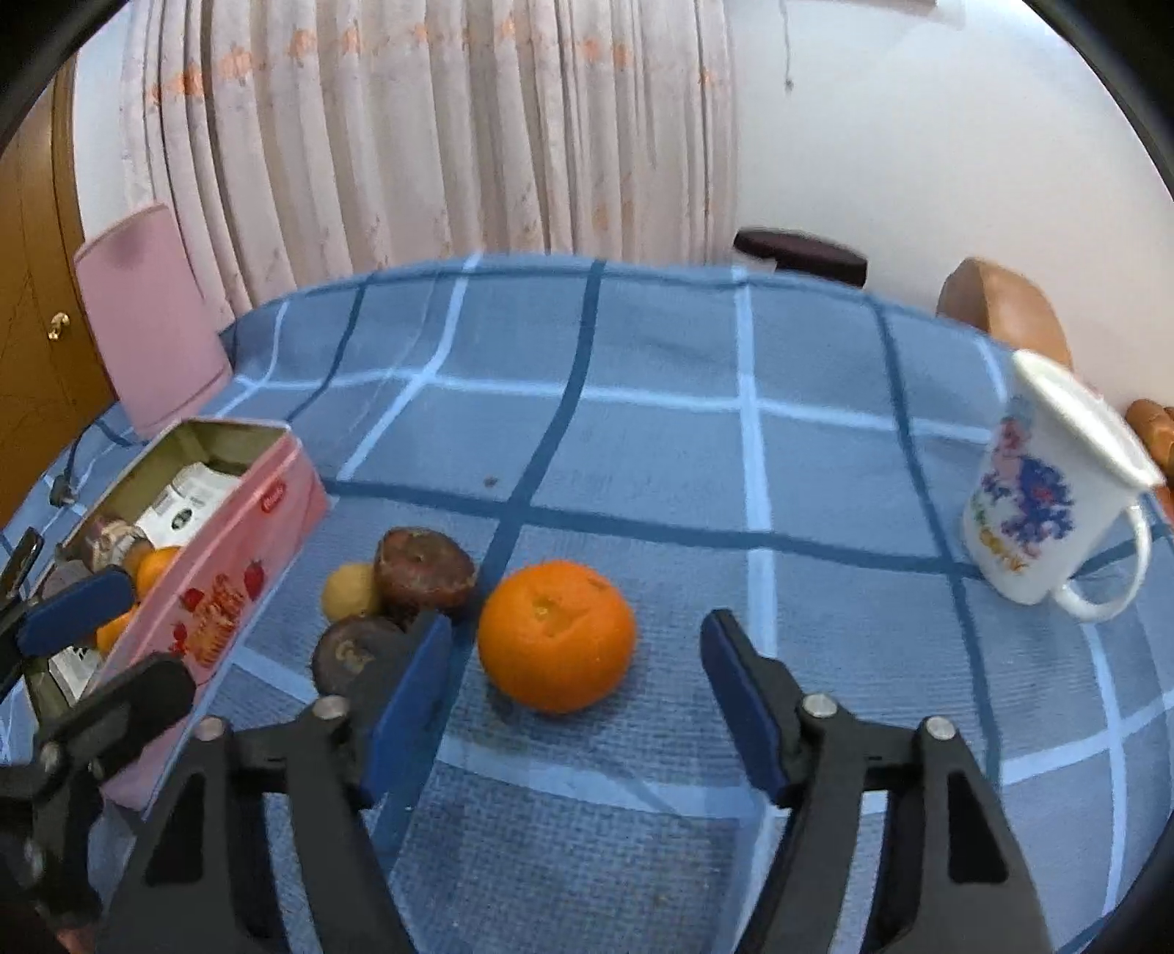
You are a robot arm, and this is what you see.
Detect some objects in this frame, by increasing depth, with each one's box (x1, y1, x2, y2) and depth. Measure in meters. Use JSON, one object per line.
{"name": "orange fruit", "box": [478, 561, 637, 714], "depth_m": 0.117}
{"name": "dark brown round fruit", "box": [311, 616, 407, 695], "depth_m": 0.124}
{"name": "pink rectangular tin", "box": [66, 418, 328, 809], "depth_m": 0.128}
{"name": "small yellow fruit", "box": [321, 562, 381, 623], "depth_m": 0.142}
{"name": "dark brown round fruit", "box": [374, 528, 476, 615], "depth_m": 0.144}
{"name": "brown chair", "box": [733, 228, 867, 288], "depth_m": 1.435}

